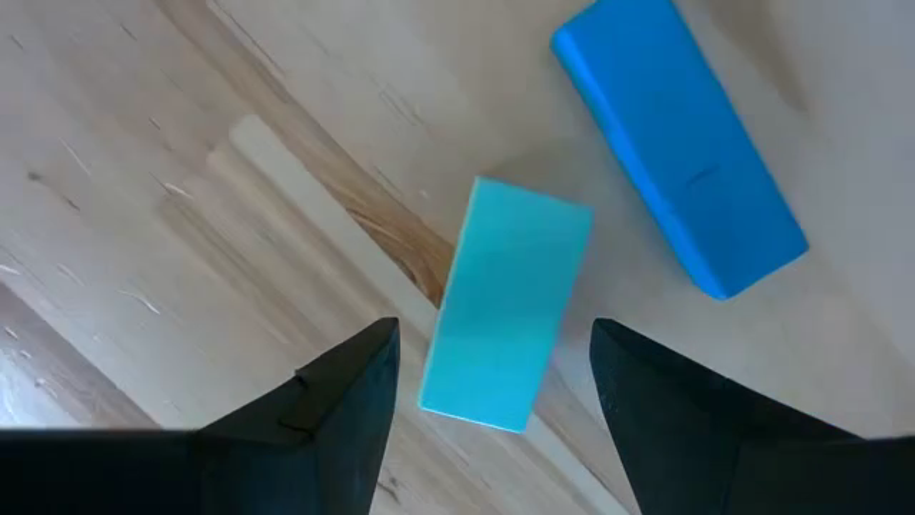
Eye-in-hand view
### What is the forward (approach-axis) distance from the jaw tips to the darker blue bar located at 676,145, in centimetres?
1 centimetre

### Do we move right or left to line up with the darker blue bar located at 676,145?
Right

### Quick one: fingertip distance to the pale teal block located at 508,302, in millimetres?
10 millimetres

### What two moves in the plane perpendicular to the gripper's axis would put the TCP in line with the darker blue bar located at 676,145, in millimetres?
38 millimetres right; 45 millimetres up

